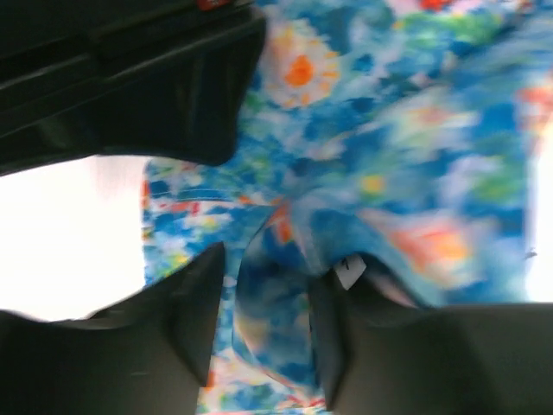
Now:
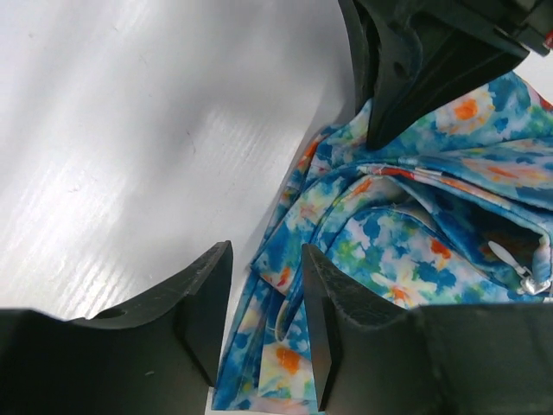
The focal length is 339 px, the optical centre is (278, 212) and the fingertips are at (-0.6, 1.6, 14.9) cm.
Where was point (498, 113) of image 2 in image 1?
[348, 56]
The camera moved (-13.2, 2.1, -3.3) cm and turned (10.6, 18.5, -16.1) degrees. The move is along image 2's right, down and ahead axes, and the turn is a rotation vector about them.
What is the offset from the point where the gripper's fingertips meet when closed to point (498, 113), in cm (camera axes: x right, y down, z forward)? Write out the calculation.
Same point in image 1: (348, 56)
Lens distortion: small
With the camera's turn undone = (348, 56) rotated by (-10.6, -18.5, 16.1) degrees = (266, 138)
Shift in x = 266 - 498 = -232 px
Pixels from centre = 266 - 278 = -12 px
Depth = (focal length · move right - pixels from centre · move ahead) / shift = (339 · (-13.2) - (-12) · (-3.3)) / (-232) = (-4474.8 - 39.6) / (-232) = -4514.4 / (-232) = 19.5 cm
Right of the camera = (x - centre x) · depth / focal length = (498 - 278) · 19.5 / 339 = 12.7 cm
Down from the camera = (y - centre y) · depth / focal length = (113 - 212) · 19.5 / 339 = -5.7 cm
Offset = (right, down, depth) - fingertips = (12.7, -5.7, 19.5) - (-0.6, 1.6, 14.9) = (13.3, -7.3, 4.6) cm
Between the fingers? no
